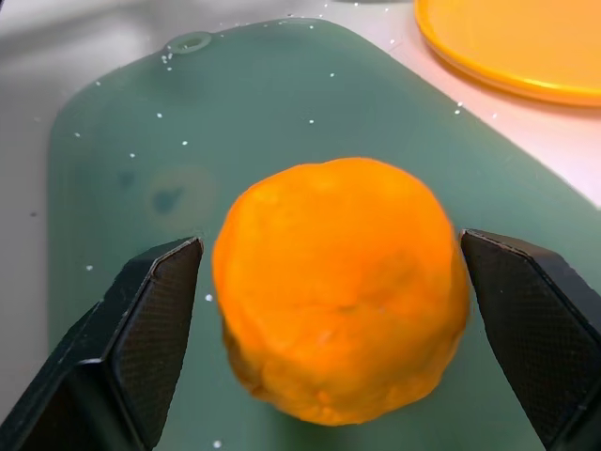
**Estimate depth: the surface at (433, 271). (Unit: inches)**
3.2 in

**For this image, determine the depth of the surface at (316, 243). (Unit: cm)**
7.9 cm

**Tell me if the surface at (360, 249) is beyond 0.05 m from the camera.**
yep

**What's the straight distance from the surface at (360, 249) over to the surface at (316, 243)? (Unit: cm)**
0.9 cm

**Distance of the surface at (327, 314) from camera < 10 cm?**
yep

